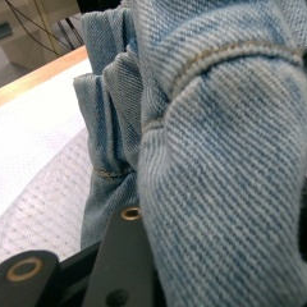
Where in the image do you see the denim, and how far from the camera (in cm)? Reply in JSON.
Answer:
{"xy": [223, 192], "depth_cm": 5.3}

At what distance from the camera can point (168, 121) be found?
0.194ft

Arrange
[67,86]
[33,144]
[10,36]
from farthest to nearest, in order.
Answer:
[10,36] > [67,86] > [33,144]

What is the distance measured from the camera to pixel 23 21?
1435 millimetres

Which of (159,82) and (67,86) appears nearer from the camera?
(159,82)

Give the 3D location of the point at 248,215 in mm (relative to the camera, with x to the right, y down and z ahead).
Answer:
(19, 12, 52)

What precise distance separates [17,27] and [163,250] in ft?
5.42

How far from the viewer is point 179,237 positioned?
0.06m

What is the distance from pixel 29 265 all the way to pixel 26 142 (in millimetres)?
368

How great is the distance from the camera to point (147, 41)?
2.52 inches

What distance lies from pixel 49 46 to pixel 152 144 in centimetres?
171.2

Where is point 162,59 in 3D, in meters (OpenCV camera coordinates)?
(0.002, -0.021, 0.062)

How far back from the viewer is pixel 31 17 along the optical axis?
4.745 feet

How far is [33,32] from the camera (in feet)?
4.90

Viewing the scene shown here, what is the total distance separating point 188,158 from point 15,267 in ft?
0.15

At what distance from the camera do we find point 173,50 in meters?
0.06

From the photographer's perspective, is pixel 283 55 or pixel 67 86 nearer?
pixel 283 55

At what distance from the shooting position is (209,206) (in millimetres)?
54
